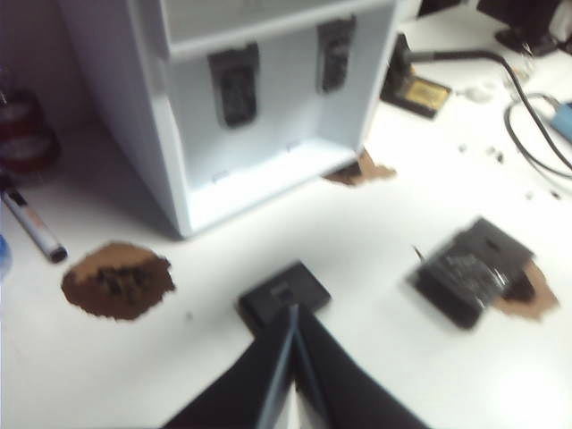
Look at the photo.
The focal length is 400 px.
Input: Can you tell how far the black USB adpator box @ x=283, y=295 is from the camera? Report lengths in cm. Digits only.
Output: 37.2
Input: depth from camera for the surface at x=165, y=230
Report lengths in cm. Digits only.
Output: 43.8
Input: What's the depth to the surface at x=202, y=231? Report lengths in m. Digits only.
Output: 0.432
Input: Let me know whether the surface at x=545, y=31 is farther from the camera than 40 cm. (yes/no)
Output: yes
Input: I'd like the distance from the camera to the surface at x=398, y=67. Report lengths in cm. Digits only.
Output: 57.5
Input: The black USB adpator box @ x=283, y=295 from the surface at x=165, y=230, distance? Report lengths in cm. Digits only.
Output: 15.6
